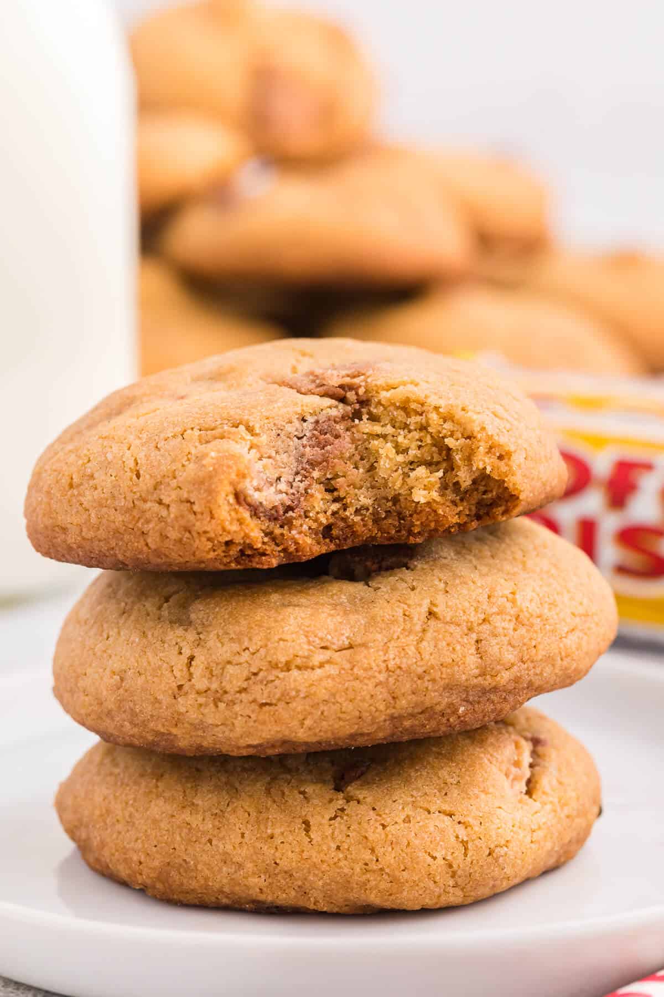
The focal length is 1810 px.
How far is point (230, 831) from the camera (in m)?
0.225
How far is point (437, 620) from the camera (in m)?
0.218
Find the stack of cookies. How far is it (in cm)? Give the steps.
Position in the image: (321, 630)
Edge pixels: (217, 359), (424, 905)
Size in the image = sqrt((424 - 217)**2 + (905 - 359)**2) = 584 px
Physical size ~ 7.1 cm
Depth = focal length * physical size / size in the image = 1810 * 7.1 / 584 = 22.0 cm
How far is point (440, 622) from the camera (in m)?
0.218
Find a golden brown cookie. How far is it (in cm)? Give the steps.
Position in the image: (332, 646)
Edge pixels: (58, 682), (615, 610)
Size in the image = sqrt((615 - 58)**2 + (682 - 610)**2) = 562 px
Physical size ~ 6.8 cm
Depth = focal length * physical size / size in the image = 1810 * 6.8 / 562 = 21.9 cm
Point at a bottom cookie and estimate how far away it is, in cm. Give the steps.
Position in the image: (338, 820)
Edge pixels: (68, 832), (597, 807)
Size in the image = sqrt((597 - 68)**2 + (832 - 807)**2) = 530 px
Physical size ~ 6.6 cm
Depth = focal length * physical size / size in the image = 1810 * 6.6 / 530 = 22.5 cm
